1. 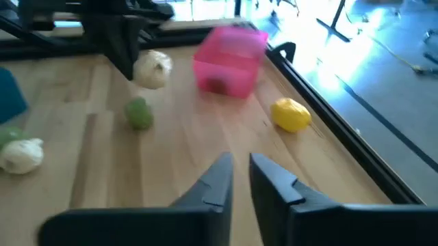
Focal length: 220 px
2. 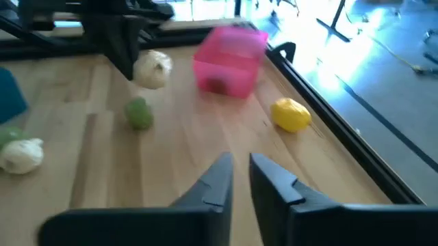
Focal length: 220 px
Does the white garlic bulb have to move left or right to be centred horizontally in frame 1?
right
